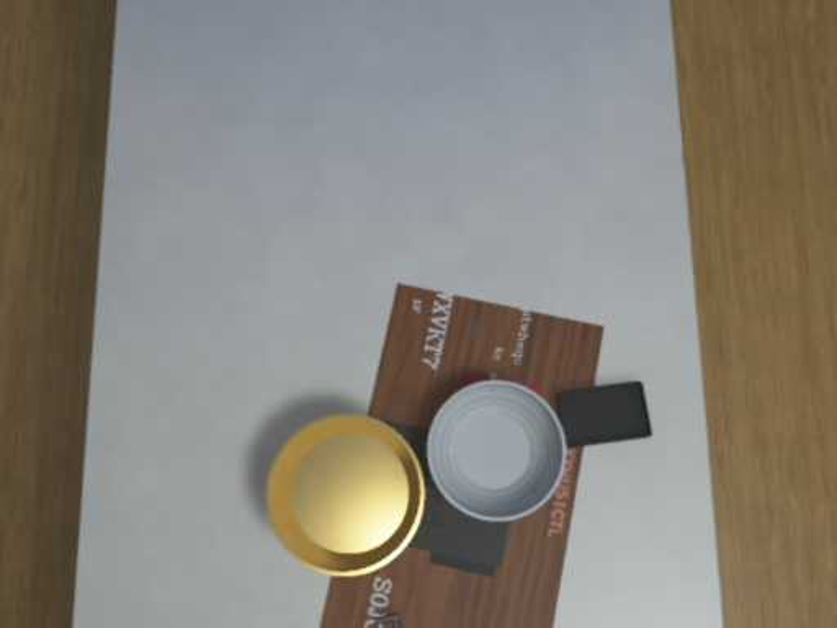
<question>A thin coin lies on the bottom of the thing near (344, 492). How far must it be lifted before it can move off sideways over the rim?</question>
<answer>0.057 metres.</answer>
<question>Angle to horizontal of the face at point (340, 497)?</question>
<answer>0°.</answer>
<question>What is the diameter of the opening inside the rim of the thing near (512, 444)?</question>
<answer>0.129 metres.</answer>
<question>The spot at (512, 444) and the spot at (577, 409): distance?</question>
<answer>0.077 metres.</answer>
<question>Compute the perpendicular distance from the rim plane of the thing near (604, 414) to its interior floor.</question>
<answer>0.008 metres.</answer>
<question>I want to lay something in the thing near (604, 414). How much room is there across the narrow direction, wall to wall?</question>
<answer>0.055 metres.</answer>
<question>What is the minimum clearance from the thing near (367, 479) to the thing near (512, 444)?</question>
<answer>0.010 metres.</answer>
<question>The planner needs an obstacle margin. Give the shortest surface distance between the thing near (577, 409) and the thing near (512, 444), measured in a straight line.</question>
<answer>0.016 metres.</answer>
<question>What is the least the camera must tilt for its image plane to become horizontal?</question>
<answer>12°.</answer>
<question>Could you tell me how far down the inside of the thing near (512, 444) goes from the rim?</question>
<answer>0.038 metres.</answer>
